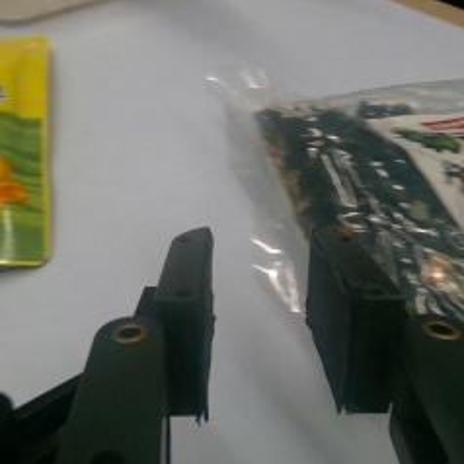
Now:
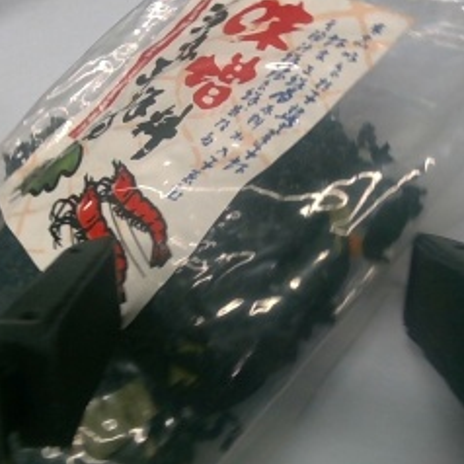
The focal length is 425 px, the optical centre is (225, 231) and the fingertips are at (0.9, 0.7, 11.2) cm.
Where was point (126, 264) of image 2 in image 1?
out of view
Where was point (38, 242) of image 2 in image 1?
[431, 174]
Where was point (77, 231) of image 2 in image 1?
out of view
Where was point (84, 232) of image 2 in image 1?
out of view
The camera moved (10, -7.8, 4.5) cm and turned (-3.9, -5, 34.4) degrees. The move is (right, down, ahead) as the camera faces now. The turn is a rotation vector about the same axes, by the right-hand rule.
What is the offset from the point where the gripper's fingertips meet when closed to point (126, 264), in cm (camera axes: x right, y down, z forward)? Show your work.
Match in image 1: out of view, so can't triangulate
Estimated depth: about 9.3 cm
Right of the camera = (x - centre x) * depth / focal length = (126 - 225) * 9.3 / 425 = -2.2 cm
Down from the camera = (y - centre y) * depth / focal length = (264 - 231) * 9.3 / 425 = 0.7 cm
From the fingertips = (right, down, depth) - fingertips = (-2.2, 0.7, 9.3) - (0.9, 0.7, 11.2) = (-3.1, 0.0, -1.9) cm
Is that point where the fingertips would close? maybe
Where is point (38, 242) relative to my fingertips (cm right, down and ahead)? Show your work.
Match in image 1: (431, 174)
Lens distortion: small
With the camera's turn undone = (431, 174) rotated by (3.9, 5, -34.4) degrees = (399, 18)
Shift in x = 399 - 38 = 361 px
Pixels from centre = 399 - 225 = 174 px
Depth = (focal length * move right - pixels from centre * move ahead) / shift = (425 * 10 - 174 * 4.5) / 361 = (4250 - 783) / 361 = 3467 / 361 = 9.6 cm
Right of the camera = (x - centre x) * depth / focal length = (38 - 225) * 9.6 / 425 = -4.2 cm
Down from the camera = (y - centre y) * depth / focal length = (242 - 231) * 9.6 / 425 = 0.2 cm
From the fingertips = (right, down, depth) - fingertips = (-4.2, 0.2, 9.6) - (0.9, 0.7, 11.2) = (-5.1, -0.5, -1.6) cm
Is that point where the fingertips would close? no
